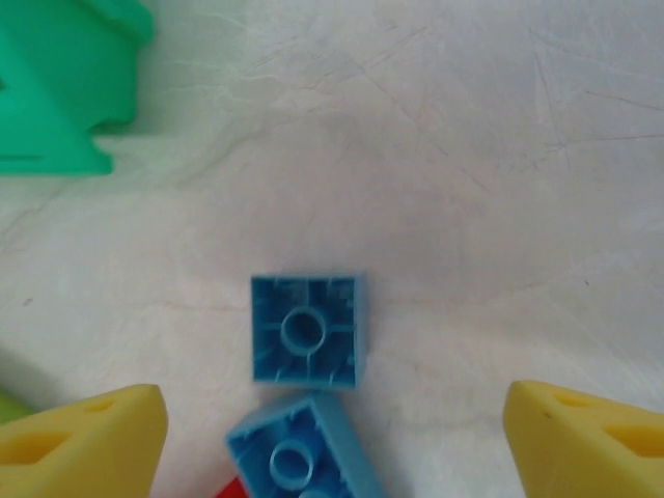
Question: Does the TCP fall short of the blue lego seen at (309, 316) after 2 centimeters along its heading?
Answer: yes

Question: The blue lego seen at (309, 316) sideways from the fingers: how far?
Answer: left: 0.7 centimeters

